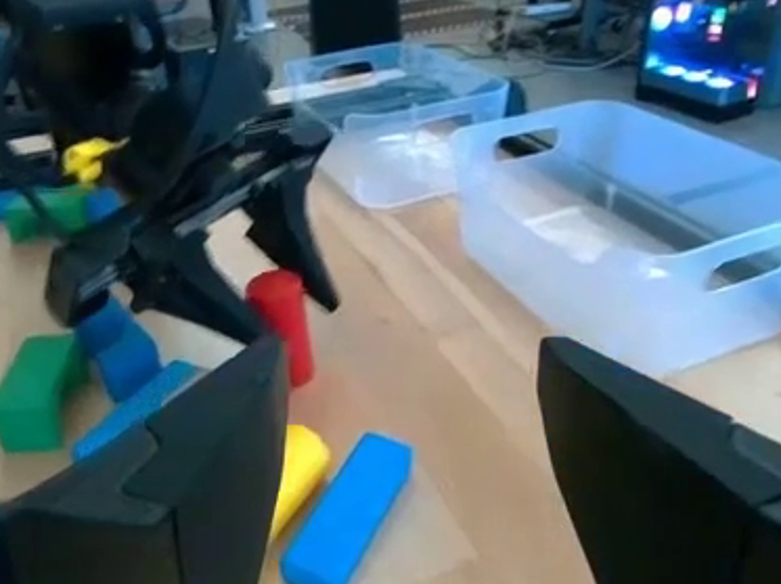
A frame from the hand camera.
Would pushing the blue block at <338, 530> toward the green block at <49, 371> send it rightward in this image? No
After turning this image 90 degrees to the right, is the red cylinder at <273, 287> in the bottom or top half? Top
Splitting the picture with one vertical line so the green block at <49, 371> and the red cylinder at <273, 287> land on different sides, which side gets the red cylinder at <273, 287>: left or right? Right
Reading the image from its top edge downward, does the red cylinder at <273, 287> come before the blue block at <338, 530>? Yes
